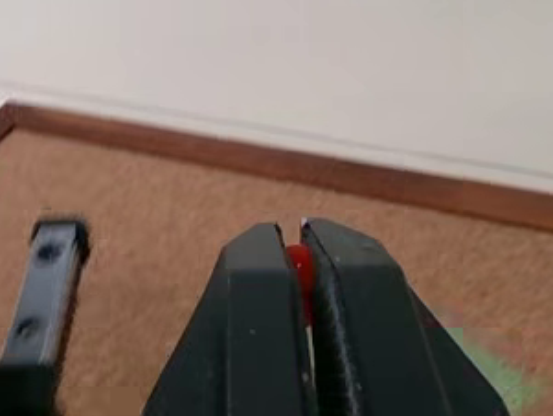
Determine the distance from the surface at (164, 247) to the surface at (329, 127).
Options: 0.070 meters | 0.103 meters
-> 0.103 meters
How far is the surface at (416, 192) from where the picture was taken?
Options: 0.956 meters | 0.519 meters | 1.761 meters | 0.282 meters
-> 0.282 meters
Looking at this photo, what's the depth of the surface at (285, 190)?
Options: 0.172 meters | 0.295 meters
-> 0.295 meters
How far is the surface at (329, 127) from me, looking through this camera?
Options: 0.082 meters | 0.335 meters | 0.676 meters | 0.166 meters
-> 0.335 meters
What's the camera depth reading for the surface at (122, 225)?
Options: 0.182 meters | 0.292 meters
-> 0.292 meters
How far from the camera would you say the surface at (39, 385) is?
Options: 0.124 meters | 0.063 meters
-> 0.124 meters
Is the surface at (164, 247) farther from the camera than the surface at (533, 394), or is it the other way around?
Options: the surface at (164, 247) | the surface at (533, 394)
-> the surface at (164, 247)
Give an estimate of the distance between the surface at (416, 192) and the surface at (122, 225).
Options: 0.270 meters | 0.178 meters | 0.118 meters | 0.078 meters
-> 0.118 meters
